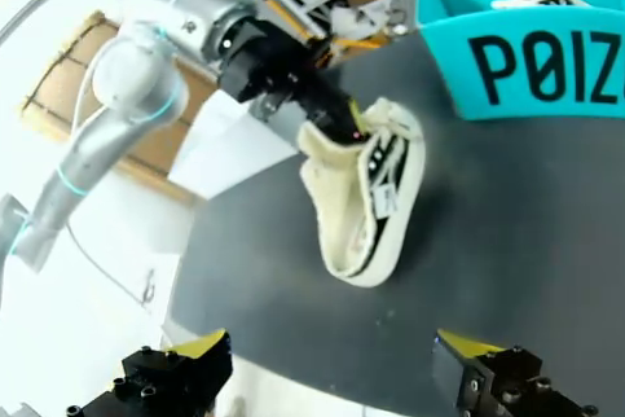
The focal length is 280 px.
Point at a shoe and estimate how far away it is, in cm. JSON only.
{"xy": [365, 200], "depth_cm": 27.5}
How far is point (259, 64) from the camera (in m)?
0.198
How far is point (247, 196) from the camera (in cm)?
59.1
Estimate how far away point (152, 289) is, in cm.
119.8
